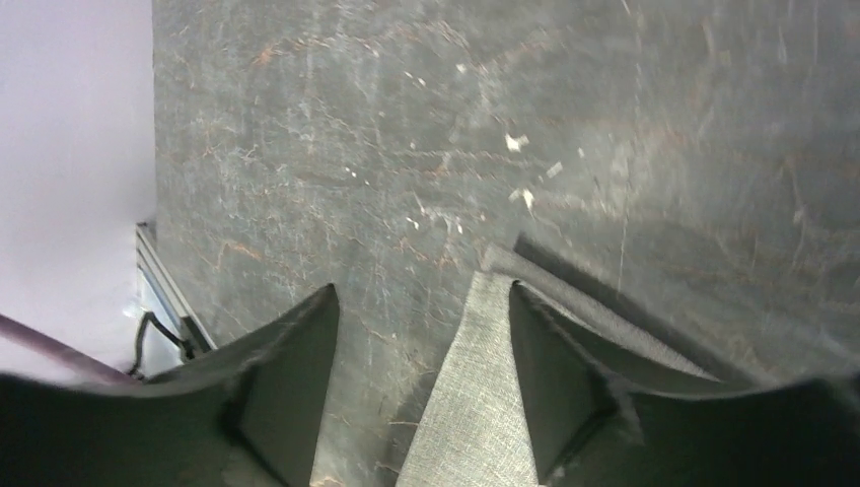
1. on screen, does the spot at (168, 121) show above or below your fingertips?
above
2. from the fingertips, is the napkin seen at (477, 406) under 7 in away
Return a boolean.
true
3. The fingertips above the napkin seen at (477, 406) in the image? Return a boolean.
true
